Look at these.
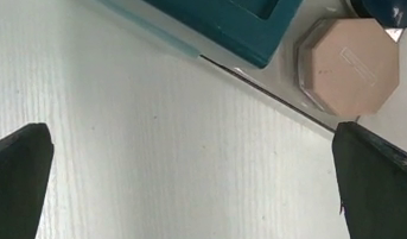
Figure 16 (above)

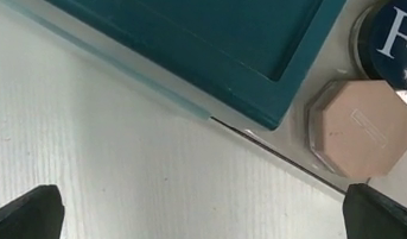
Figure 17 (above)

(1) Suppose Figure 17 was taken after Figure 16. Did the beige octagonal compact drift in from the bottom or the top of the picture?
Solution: the top
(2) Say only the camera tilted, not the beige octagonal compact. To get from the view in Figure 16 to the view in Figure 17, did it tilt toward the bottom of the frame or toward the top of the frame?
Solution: toward the top of the frame
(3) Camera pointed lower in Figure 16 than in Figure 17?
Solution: yes
